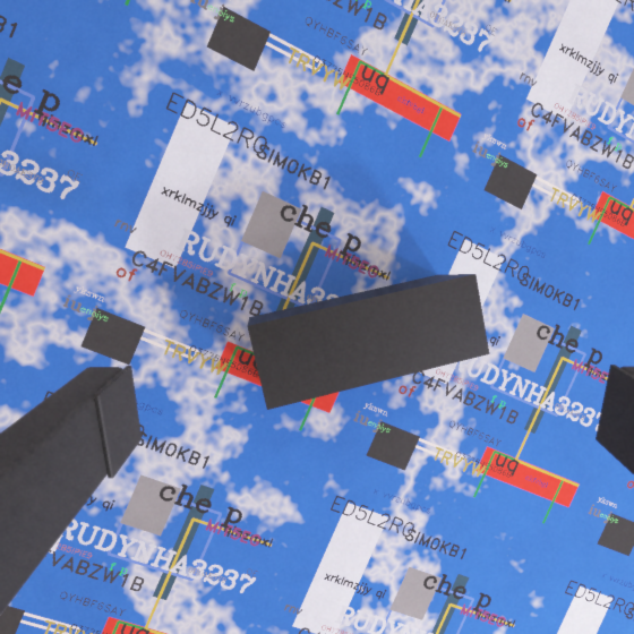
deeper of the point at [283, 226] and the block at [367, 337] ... point at [283, 226]
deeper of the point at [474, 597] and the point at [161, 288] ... point at [474, 597]
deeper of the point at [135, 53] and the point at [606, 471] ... point at [606, 471]
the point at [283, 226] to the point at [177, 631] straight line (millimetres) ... 239
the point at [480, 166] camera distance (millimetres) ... 248
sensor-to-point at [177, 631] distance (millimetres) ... 248
